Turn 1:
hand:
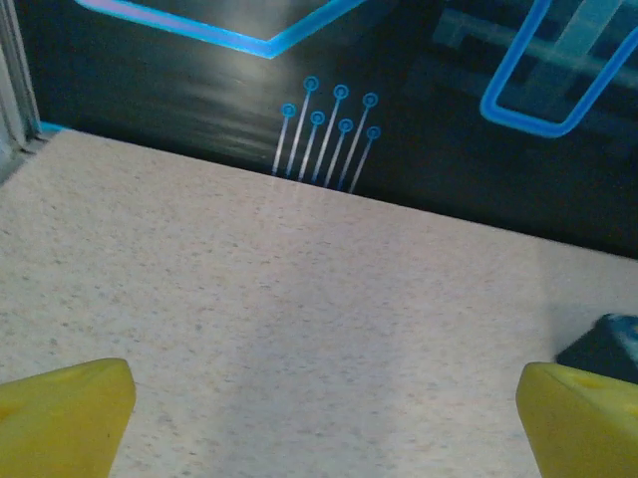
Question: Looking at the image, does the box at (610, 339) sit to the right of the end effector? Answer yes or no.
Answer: Yes

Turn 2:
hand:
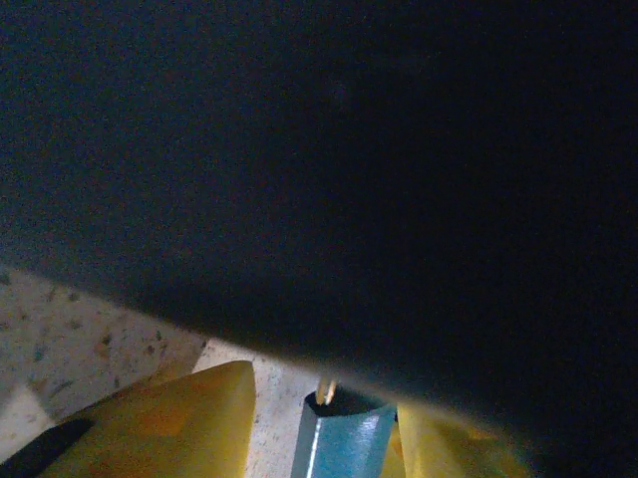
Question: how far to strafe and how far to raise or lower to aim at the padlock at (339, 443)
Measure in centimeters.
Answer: 0.4 cm right and 1.2 cm down

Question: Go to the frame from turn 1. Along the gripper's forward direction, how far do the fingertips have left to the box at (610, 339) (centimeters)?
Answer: 20.7 cm

